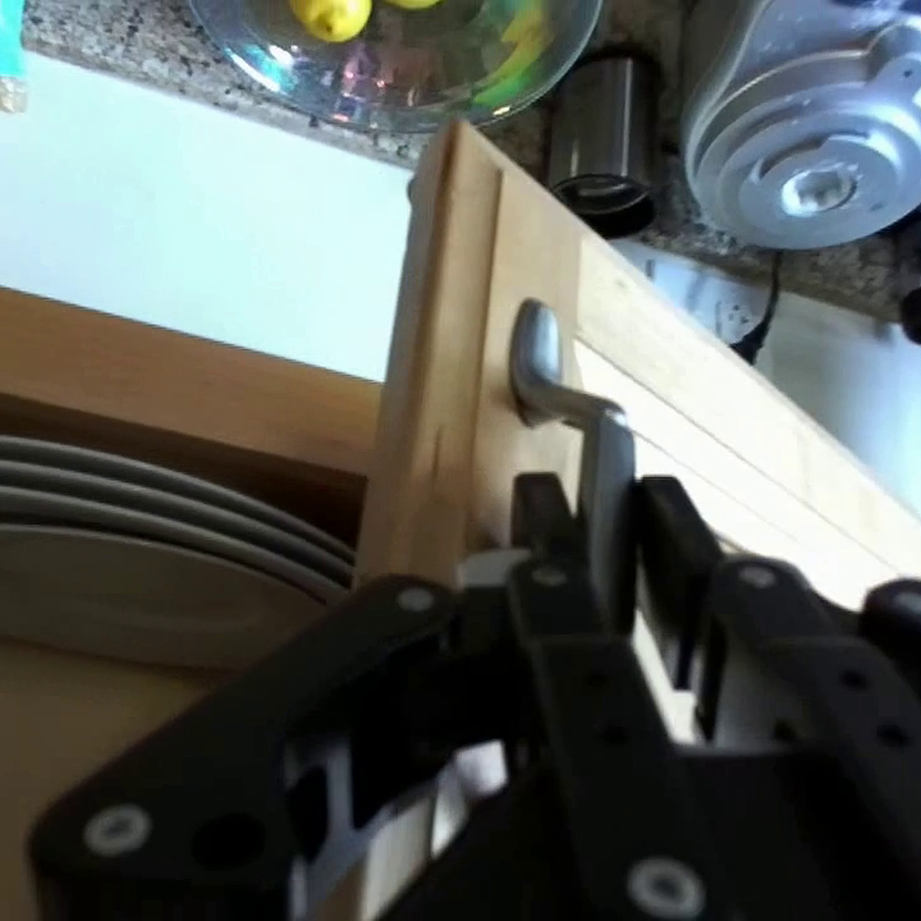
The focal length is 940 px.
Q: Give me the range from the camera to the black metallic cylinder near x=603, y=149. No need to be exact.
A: 30 inches
